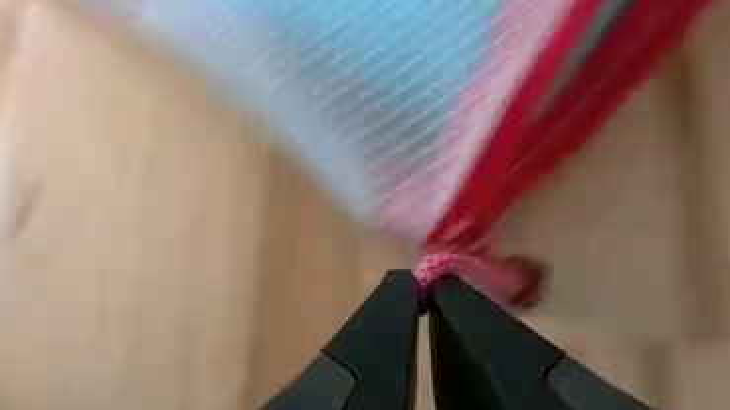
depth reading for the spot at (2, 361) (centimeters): 18.3
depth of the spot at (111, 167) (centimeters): 19.4
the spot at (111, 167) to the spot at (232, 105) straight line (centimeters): 4.2
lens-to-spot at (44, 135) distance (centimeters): 20.5
